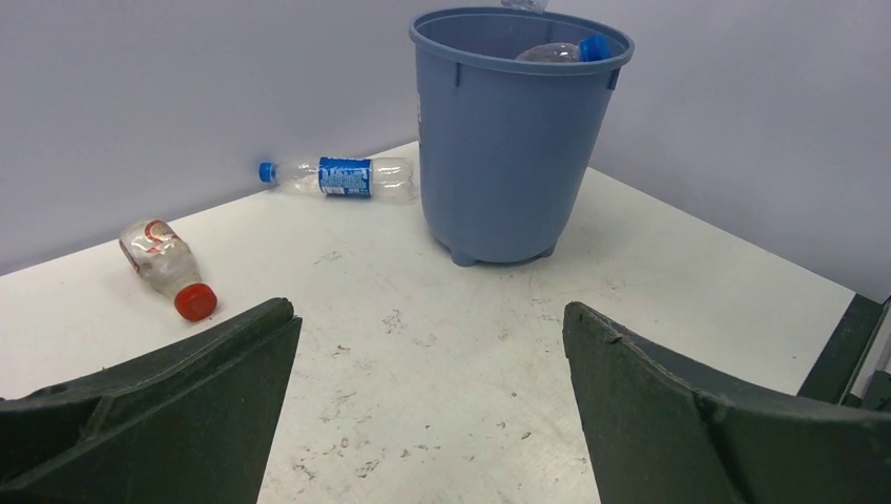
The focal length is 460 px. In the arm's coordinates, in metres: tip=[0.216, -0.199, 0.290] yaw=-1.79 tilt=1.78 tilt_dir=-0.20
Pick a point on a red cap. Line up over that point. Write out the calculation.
Red cap: at (195, 298)
Where the gripper would land: below the picture
Offset right in the picture: about -0.250 m
Offset up in the picture: about 0.249 m
Picture right, in the arm's axes = (cos(yaw), sin(yaw)) = (cos(-1.79), sin(-1.79)) = (-0.217, -0.976)
Picture up, in the arm's axes = (-sin(yaw), cos(yaw)) = (0.976, -0.217)
Move = offset right * picture right + offset up * picture up = -0.250 * (-0.217, -0.976) + 0.249 * (0.976, -0.217) = (0.297, 0.190) m
Goal = tip + move = (0.216, -0.199) + (0.297, 0.190) = (0.513, -0.009) m
Distance to move = sqrt(0.297^2 + 0.190^2) = 0.353 m
Already lined up (within 0.02 m)? 0.353 >= 0.02, so no
